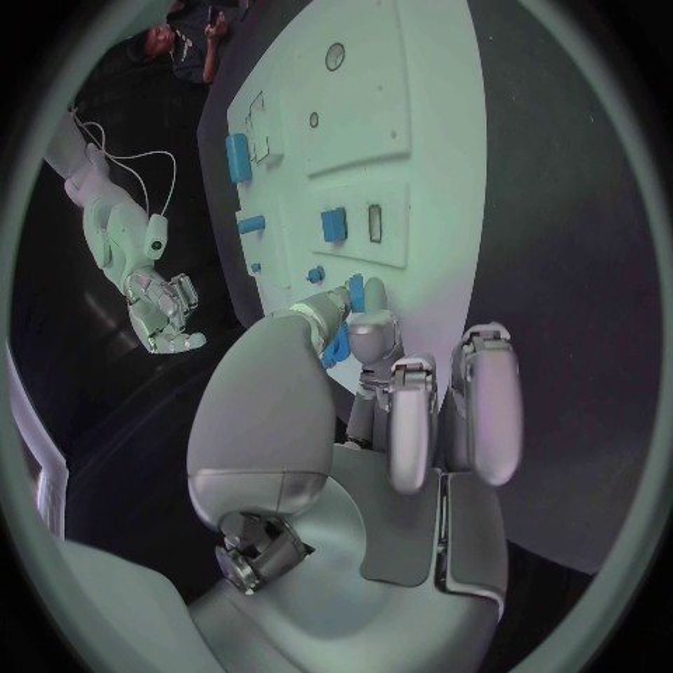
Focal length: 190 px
- Could you estimate how far the board at (x=421, y=170) is from the camera in cm?
- approximately 10.2 cm
- Could you estimate how far pixel (x=389, y=136) is from the camera in cm?
- approximately 10.0 cm
- Could you estimate how far pixel (x=419, y=257) is from the camera in cm?
- approximately 13.0 cm
